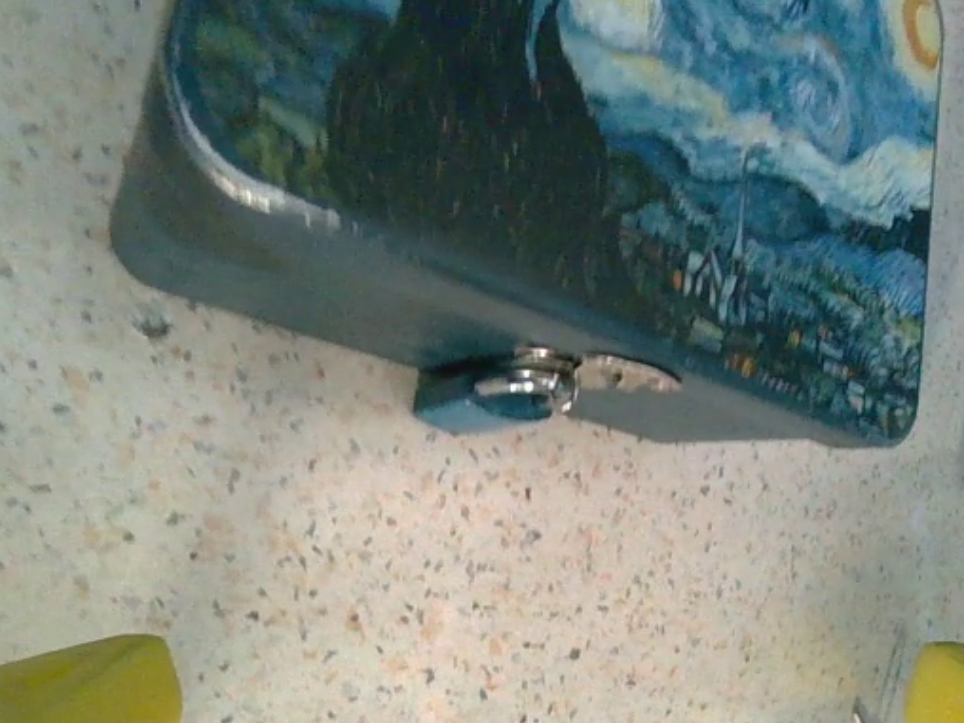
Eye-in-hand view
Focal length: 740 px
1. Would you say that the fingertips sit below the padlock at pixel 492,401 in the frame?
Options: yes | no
yes
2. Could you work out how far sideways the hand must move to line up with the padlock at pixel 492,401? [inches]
0.4 inches to the left
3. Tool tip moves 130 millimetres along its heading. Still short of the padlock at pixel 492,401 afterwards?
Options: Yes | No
No
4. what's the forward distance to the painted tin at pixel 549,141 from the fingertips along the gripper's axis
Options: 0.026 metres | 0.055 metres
0.055 metres
